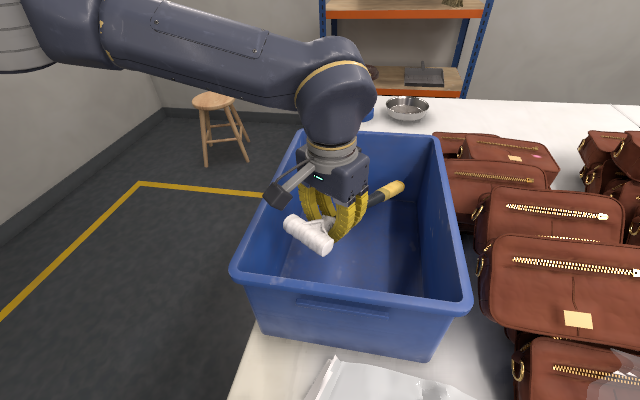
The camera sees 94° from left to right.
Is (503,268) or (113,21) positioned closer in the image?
(113,21)

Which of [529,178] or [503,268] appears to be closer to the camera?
[503,268]

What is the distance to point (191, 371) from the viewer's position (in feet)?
3.794

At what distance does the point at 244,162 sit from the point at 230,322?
126.6 cm

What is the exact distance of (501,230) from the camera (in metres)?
0.474

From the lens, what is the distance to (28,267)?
5.151 ft

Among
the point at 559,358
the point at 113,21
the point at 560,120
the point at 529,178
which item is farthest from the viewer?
the point at 560,120

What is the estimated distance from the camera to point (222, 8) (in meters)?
2.185

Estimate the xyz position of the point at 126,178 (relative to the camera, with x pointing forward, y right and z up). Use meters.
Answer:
(2.149, -1.397, 0.155)

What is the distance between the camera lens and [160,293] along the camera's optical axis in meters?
1.423

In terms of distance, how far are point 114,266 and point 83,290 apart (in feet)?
0.528

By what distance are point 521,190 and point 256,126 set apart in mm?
2472

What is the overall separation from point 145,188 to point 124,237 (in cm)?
45.9

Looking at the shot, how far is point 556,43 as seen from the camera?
1947 millimetres

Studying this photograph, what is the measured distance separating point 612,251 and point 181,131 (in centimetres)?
288.2

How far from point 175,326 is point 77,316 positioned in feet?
1.551

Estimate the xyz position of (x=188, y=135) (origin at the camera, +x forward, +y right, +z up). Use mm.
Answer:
(2604, -1150, 564)

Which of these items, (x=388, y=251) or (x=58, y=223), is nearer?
(x=388, y=251)

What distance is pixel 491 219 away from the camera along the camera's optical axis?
0.478 m

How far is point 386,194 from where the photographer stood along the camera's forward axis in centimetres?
57.5

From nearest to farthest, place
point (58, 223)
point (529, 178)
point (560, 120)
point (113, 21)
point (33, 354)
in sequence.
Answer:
point (113, 21) → point (529, 178) → point (560, 120) → point (33, 354) → point (58, 223)

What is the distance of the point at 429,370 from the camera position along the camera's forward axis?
0.448m

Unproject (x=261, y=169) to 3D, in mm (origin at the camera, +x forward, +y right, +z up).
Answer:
(2172, -427, 223)
